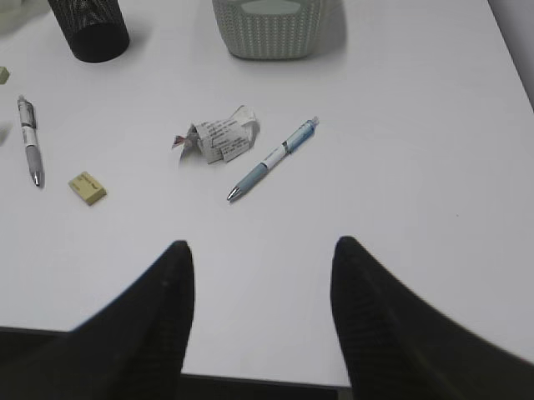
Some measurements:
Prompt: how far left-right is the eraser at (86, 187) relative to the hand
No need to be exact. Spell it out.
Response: Seventeen centimetres left.

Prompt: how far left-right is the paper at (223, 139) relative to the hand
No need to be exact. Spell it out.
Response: Four centimetres left.

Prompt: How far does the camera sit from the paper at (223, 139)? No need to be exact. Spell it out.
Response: Forty-two centimetres.

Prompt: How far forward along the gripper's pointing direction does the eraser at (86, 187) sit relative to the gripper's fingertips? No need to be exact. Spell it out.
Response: Twenty-seven centimetres.

